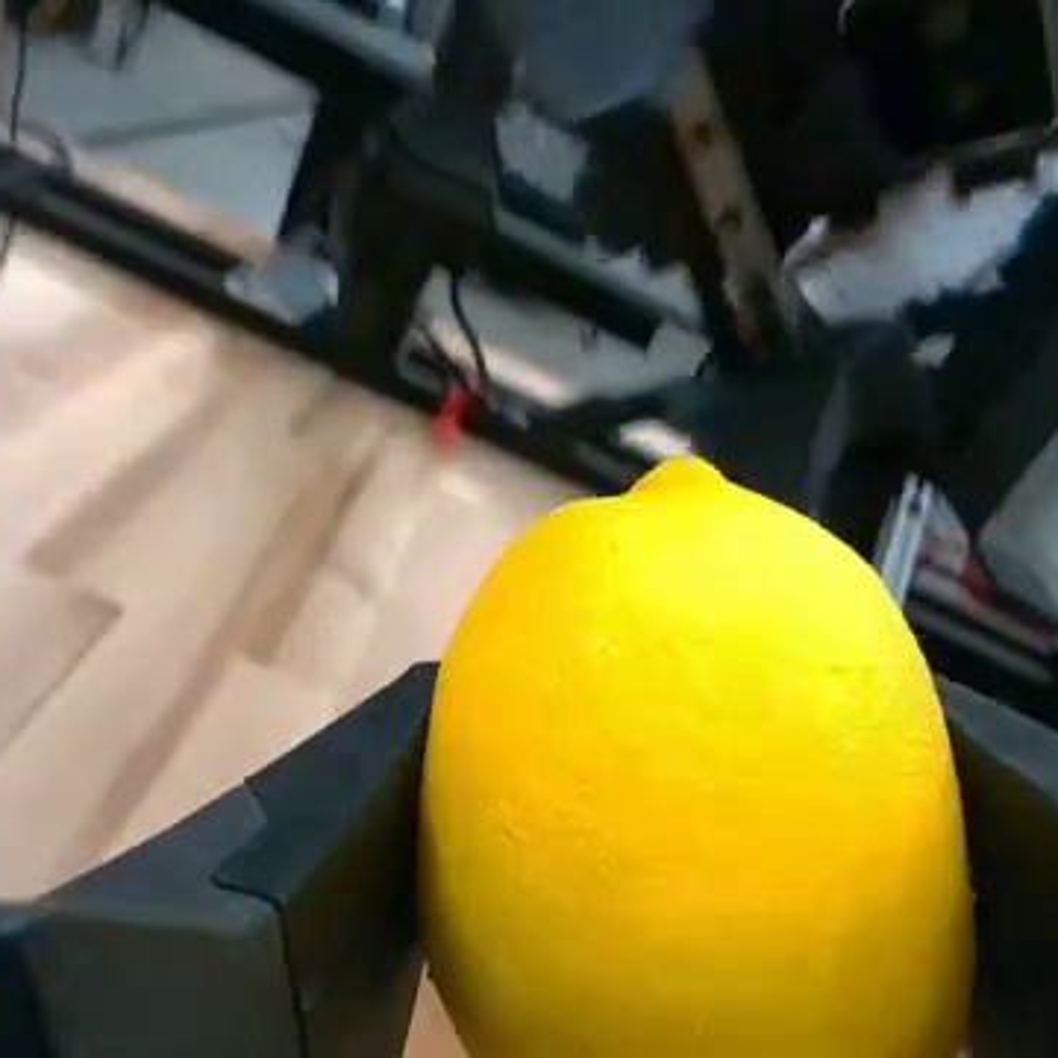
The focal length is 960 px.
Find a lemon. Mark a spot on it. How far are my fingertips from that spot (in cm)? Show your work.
Where the fingertips would meet: pixel (669, 705), depth ~ 11.0 cm
Lemon: pixel (700, 894), depth ~ 6.9 cm
Ahead = object depth - fingertip depth = 6.9 - 11.0 = -4.1 cm
Right of the fingertips ~ -0.1 cm
Down from the fingertips ~ 0.7 cm
Straight-line distance = sqrt(ahead**2 + right**2 + down**2) = sqrt((-4.1)**2 + (-0.1)**2 + 0.7**2) = 4.2 cm
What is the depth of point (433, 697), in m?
0.095
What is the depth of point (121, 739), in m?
0.313
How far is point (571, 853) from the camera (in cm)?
7.1
